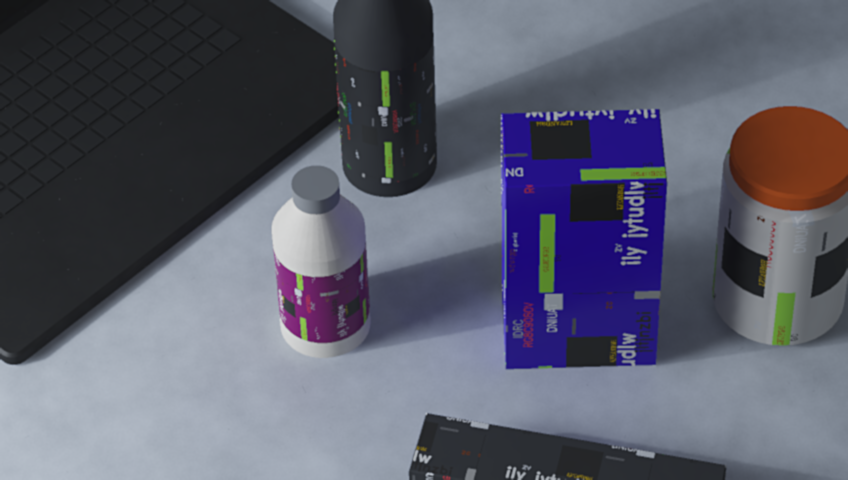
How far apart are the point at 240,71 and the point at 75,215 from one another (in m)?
0.172

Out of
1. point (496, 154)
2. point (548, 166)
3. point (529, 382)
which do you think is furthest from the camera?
point (496, 154)

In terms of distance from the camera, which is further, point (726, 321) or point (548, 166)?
point (726, 321)

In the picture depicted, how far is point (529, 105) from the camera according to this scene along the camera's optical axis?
2000 mm

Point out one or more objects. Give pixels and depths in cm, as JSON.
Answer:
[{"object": "jar", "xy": [783, 226], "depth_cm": 175.8}]

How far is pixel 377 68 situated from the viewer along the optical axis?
1852 millimetres

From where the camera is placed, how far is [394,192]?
76.45 inches

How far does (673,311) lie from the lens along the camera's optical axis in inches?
73.73

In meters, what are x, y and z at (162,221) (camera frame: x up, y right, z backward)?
(0.012, -0.177, -1.919)

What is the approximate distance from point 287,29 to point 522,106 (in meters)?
0.181

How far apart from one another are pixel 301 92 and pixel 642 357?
331 millimetres

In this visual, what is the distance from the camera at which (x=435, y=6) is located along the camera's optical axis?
2069 millimetres

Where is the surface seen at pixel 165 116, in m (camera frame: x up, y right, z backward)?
(0.086, -0.180, -1.984)

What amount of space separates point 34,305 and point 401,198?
0.262 metres

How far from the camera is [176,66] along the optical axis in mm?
2015

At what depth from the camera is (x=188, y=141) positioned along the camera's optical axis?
6.456ft

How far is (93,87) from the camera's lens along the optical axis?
6.571 feet
